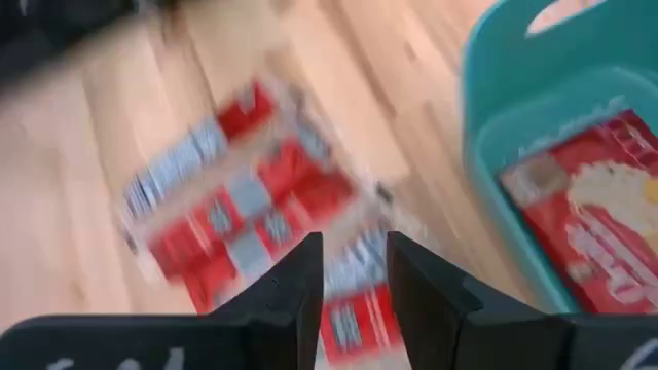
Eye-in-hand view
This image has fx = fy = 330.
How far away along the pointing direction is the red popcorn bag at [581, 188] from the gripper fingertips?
About 11 cm

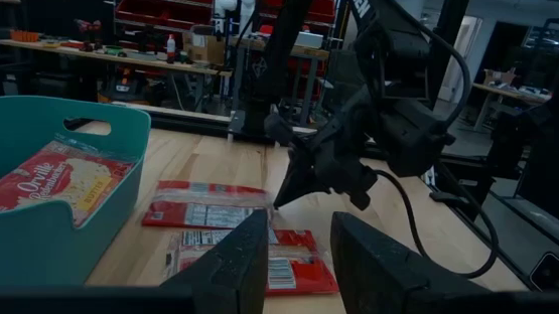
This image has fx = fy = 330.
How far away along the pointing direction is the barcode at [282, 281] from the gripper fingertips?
About 18 cm

